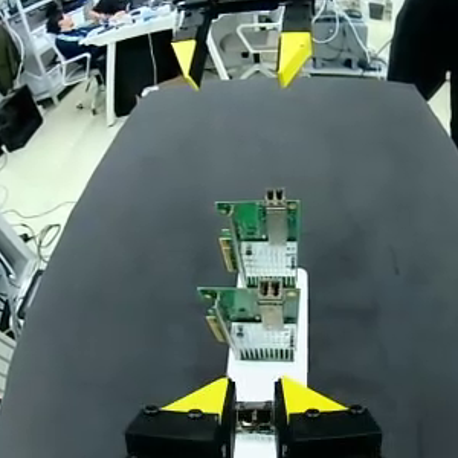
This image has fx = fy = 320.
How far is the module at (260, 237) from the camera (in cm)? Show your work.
Physical span ≈ 6.5 cm
Opposite edges: (220, 237), (298, 237)
Apparent span = 298 - 220 = 78 px
Distance = focal length × physical span / apparent span = 320 × 6.5 / 78 = 26.7 cm
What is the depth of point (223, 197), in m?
0.457
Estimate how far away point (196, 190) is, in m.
0.471
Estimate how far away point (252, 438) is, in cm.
27.1
